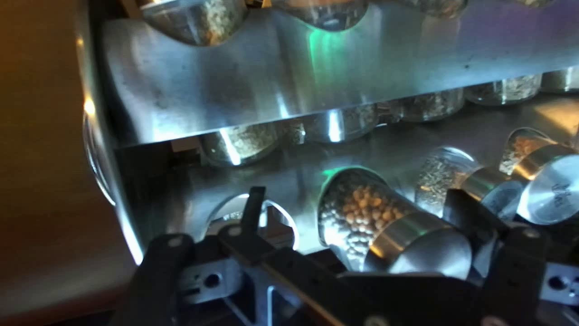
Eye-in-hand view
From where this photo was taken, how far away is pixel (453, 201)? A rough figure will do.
15 centimeters
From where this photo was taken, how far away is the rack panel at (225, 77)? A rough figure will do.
15 centimeters
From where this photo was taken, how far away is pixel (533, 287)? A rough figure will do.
8 centimeters
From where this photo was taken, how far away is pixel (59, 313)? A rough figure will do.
52 centimeters
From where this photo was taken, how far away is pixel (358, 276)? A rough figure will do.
10 centimeters
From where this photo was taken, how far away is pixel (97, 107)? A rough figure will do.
11 centimeters
